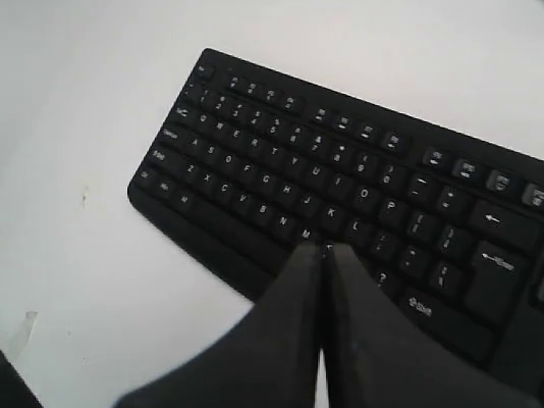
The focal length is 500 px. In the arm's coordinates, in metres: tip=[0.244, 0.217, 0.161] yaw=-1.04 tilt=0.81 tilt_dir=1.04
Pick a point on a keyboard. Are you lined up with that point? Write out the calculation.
Keyboard: pixel (508, 253)
Going straight down, the gripper lands at: (457, 327)
Offset right in the picture: about 0.028 m
Offset up in the picture: about 0.034 m
Picture right, in the arm's axes = (cos(yaw), sin(yaw)) = (cos(-1.04), sin(-1.04)) = (0.506, -0.862)
Picture up, in the arm's axes = (-sin(yaw), cos(yaw)) = (0.862, 0.506)
Move = offset right * picture right + offset up * picture up = 0.028 * (0.506, -0.862) + 0.034 * (0.862, 0.506) = (0.043, -0.007) m
Goal = tip + move = (0.244, 0.217) + (0.043, -0.007) = (0.287, 0.210) m
Length of the move = sqrt(0.043^2 + (-0.007)^2) = 0.044 m
Lined up (within 0.02 m)? 0.044 >= 0.02, so no
